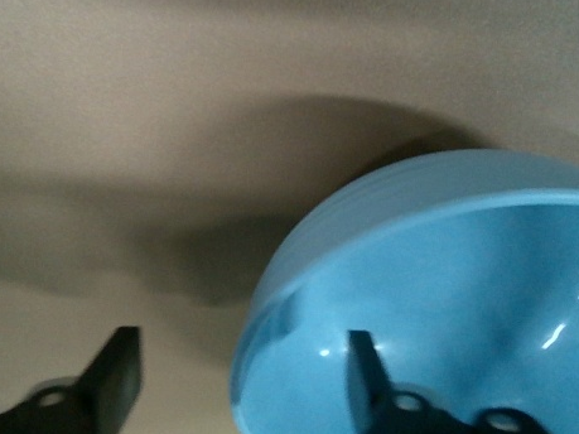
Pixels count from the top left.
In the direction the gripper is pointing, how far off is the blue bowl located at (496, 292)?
About 0.7 inches.
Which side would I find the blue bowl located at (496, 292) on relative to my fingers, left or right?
Right for the blue bowl located at (496, 292).
